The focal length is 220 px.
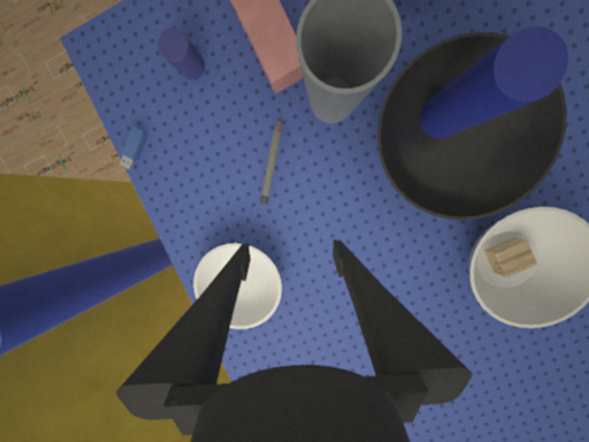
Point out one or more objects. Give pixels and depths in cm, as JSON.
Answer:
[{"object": "cup", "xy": [345, 52], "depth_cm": 19.0}, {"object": "bowl", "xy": [252, 292], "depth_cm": 25.9}, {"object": "block", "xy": [270, 39], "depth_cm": 20.7}, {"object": "cylinder", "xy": [498, 82], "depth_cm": 13.6}, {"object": "plug", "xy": [132, 147], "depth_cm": 24.1}, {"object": "pen", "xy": [270, 164], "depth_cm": 23.5}]

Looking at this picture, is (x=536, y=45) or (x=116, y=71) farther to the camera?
(x=116, y=71)

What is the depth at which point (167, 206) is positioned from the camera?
257 mm

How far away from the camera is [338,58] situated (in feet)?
0.649

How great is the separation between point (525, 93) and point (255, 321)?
0.287 m

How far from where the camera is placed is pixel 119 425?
445 millimetres

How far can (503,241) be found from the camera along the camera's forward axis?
0.769 feet

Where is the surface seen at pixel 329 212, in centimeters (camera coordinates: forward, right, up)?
(24.6, 3.9, 1.0)

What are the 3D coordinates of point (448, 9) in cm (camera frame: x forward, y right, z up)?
(21.5, 15.0, 20.7)

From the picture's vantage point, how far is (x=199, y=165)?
249 mm

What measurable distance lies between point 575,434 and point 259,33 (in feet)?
1.853

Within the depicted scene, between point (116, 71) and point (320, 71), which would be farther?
point (116, 71)

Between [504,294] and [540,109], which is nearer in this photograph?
[540,109]

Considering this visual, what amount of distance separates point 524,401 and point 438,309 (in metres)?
0.153

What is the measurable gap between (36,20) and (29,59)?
16.8cm

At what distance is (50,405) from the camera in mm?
367

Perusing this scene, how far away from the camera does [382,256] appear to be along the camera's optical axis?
0.815 ft

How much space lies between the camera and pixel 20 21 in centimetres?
97.7
